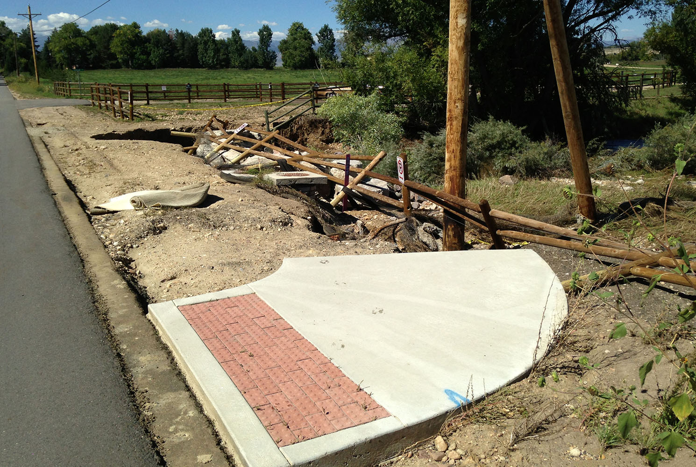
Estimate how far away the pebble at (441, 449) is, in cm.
358.4
